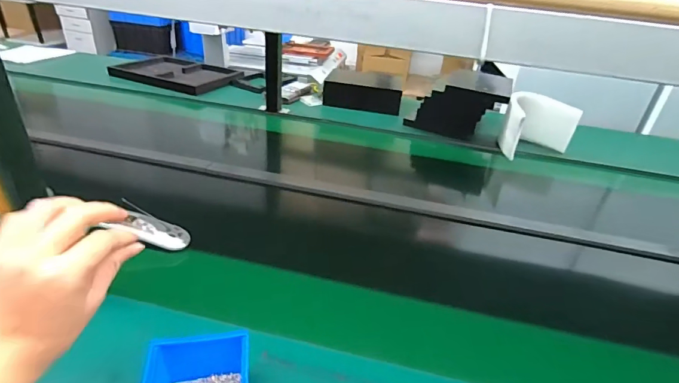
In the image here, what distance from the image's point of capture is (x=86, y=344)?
45.3cm

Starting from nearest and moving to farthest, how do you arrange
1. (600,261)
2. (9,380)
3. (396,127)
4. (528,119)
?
(9,380), (528,119), (396,127), (600,261)

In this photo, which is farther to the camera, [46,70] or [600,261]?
[600,261]

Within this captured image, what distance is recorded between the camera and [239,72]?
1.51 m

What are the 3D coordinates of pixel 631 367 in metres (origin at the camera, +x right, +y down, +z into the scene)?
(0.466, 0.281, 0.618)

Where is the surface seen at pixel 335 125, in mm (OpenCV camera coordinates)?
(-13, -227, 1329)

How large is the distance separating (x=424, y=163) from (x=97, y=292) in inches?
43.86

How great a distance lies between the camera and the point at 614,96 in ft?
4.48

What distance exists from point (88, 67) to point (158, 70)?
278mm

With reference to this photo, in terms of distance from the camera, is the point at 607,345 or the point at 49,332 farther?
the point at 607,345

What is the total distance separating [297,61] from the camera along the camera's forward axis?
1.79 meters

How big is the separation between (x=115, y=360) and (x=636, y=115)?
161.3 cm

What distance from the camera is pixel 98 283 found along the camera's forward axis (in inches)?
11.03

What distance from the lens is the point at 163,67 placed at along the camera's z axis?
160.2 cm

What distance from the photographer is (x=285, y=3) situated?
326 millimetres

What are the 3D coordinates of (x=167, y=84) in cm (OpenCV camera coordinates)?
(-62.9, -39.3, 141.7)

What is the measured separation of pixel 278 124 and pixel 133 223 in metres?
0.69

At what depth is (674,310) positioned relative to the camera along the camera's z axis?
1.07 metres

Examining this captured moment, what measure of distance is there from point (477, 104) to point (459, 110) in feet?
0.18

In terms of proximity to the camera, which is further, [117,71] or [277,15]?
[117,71]

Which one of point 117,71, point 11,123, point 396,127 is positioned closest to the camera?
point 11,123

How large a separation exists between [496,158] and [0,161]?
118.8 centimetres

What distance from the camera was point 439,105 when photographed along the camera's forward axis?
1172mm
